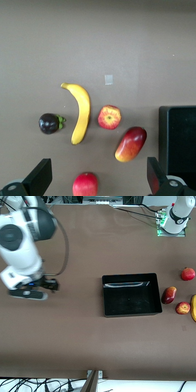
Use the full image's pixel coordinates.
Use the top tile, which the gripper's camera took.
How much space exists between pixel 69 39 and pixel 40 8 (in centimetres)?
12.3

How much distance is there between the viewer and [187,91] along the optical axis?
0.495 meters

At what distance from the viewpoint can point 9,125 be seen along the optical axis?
20.85 inches

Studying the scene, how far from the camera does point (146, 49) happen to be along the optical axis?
0.494 meters

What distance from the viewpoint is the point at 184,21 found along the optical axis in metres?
0.483

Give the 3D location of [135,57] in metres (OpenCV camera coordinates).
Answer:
(0.117, -0.125, 0.498)

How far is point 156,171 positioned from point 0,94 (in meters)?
0.539

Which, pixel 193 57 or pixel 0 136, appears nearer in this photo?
pixel 193 57

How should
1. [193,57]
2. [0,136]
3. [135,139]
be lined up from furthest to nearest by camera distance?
[0,136] → [193,57] → [135,139]

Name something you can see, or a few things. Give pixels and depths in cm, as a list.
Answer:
- box (162, 136): 45.7 cm
- banana (80, 113): 48.0 cm
- apple (109, 116): 45.0 cm

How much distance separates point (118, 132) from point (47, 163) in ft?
1.273

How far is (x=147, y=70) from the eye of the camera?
1.634ft

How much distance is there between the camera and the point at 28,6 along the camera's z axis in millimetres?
506

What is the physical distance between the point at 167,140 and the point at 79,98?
271 mm

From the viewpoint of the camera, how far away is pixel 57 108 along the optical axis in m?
0.519

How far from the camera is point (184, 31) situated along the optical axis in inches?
19.09

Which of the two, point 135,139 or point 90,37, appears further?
point 90,37

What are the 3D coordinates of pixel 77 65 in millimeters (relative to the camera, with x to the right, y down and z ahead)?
(-62, -100, 509)
